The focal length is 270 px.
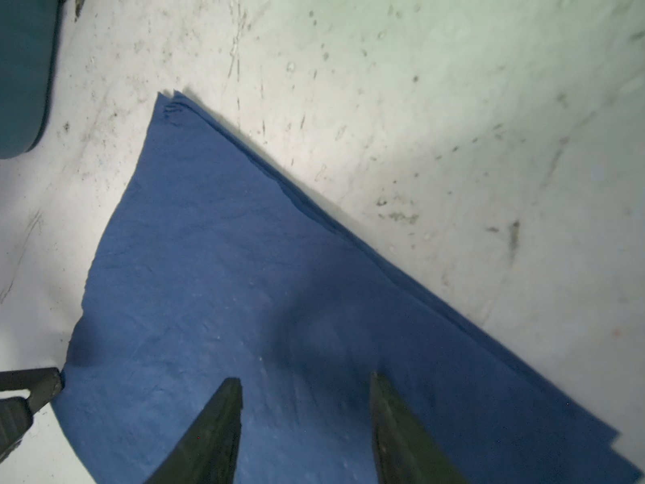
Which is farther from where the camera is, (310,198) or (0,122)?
(0,122)

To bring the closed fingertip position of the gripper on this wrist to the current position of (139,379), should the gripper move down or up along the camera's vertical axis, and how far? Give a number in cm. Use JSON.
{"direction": "down", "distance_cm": 2.0}

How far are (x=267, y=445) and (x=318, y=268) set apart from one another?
0.238ft

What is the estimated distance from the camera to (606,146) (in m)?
0.076

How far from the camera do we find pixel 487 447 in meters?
0.084

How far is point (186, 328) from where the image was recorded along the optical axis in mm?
124

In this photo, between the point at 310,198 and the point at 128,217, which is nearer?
the point at 310,198

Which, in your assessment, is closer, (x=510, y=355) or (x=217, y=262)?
(x=510, y=355)

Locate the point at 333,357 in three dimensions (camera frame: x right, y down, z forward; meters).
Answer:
(0.004, 0.039, 0.100)

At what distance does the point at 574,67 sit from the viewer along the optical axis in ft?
0.253

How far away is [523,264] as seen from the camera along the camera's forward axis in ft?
0.274

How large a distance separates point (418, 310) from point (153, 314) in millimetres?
123

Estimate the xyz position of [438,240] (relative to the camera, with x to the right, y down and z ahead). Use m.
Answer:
(0.037, -0.001, 0.090)

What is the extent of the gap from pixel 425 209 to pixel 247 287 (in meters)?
0.073

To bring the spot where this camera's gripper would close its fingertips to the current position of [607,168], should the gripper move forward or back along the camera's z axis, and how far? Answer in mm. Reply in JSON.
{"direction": "back", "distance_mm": 19}

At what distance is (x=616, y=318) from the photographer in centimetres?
7.8

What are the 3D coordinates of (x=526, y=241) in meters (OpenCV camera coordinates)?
(0.059, 0.000, 0.083)

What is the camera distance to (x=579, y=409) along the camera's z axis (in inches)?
3.15

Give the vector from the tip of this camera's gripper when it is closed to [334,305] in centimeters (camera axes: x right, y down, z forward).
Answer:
(1.2, -2.7, 0.3)

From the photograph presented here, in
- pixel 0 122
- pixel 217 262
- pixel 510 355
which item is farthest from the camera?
pixel 0 122

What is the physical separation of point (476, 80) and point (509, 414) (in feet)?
0.301

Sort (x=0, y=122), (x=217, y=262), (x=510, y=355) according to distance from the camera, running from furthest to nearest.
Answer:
(x=0, y=122) > (x=217, y=262) > (x=510, y=355)

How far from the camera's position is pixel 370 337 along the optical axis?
94mm

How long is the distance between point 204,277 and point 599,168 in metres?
0.138

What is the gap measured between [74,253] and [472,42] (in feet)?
0.736

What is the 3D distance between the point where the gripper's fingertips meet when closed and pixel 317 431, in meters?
0.021

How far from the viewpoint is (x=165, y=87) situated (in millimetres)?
126
